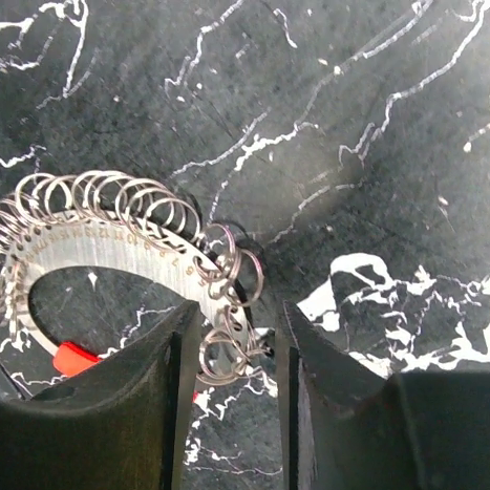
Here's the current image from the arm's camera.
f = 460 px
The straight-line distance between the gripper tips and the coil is 3.2 in.
